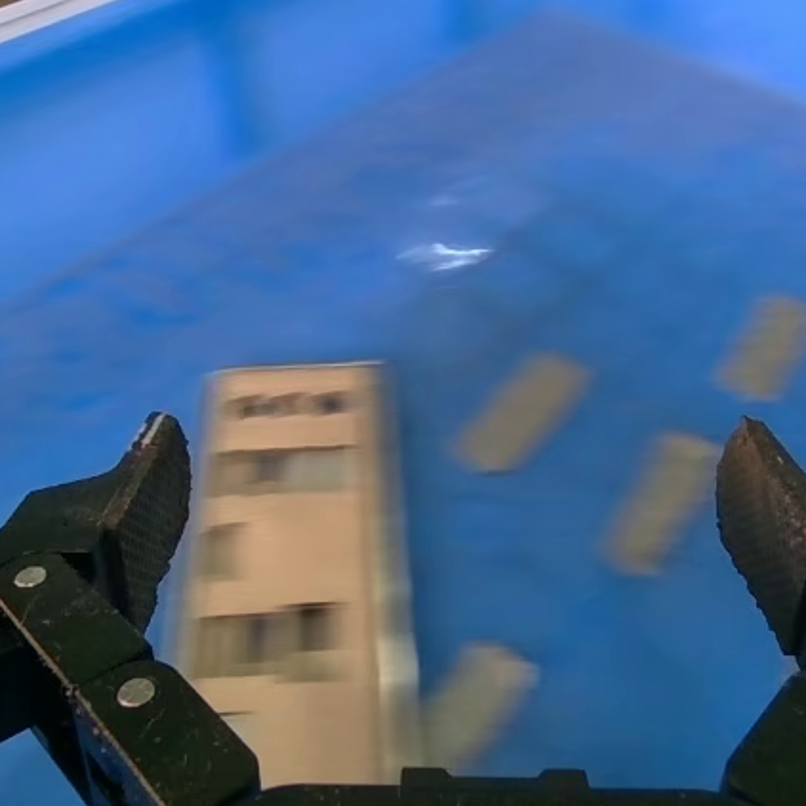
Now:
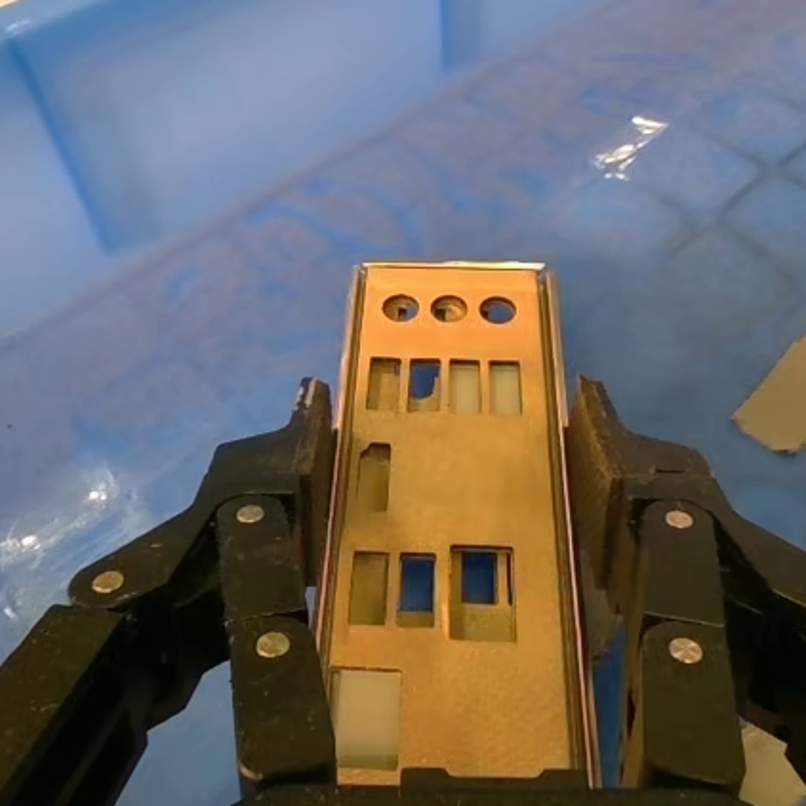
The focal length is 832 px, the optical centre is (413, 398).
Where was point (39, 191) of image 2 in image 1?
out of view
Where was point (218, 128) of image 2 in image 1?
[16, 215]
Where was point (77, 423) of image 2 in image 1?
out of view
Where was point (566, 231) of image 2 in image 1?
[331, 296]
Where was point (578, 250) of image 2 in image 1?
[339, 312]
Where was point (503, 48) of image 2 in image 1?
[290, 140]
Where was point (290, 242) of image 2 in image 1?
[87, 314]
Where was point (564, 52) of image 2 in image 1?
[344, 142]
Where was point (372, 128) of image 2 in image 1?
[169, 211]
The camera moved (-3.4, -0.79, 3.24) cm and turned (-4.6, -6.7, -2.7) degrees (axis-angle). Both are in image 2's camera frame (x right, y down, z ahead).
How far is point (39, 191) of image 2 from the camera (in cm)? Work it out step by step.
Match in image 1: out of view, so can't triangulate
Depth by eye ~ 19.9 cm
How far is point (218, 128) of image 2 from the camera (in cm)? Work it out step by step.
Match in image 1: (16, 215)
Lens distortion: small
Corrected for the turn = (16, 215) rotated by (4.6, 6.7, 2.7) degrees = (133, 138)
Parallax in x = 133 - 218 = -85 px
Pixels from centre = 133 - 413 = -280 px
Depth = (focal length * move right - pixels from centre * move ahead) / parallax = (832 * (-3.4) - (-280) * 3.24) / (-85) = (-2828.8 - (-907.2)) / (-85) = -1921.6 / (-85) = 22.6 cm
